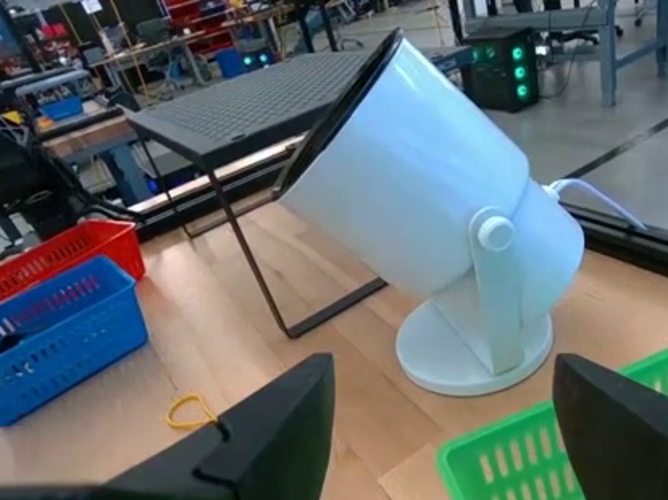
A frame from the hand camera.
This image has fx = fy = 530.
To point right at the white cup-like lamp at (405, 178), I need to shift 0.9 cm to the left and 1.9 cm up.
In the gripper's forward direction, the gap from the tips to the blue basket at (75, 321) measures 27.3 cm.
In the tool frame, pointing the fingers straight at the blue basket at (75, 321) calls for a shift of 26.5 cm to the left and 11.0 cm down.
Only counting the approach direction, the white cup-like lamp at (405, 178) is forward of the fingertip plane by 14.2 cm.
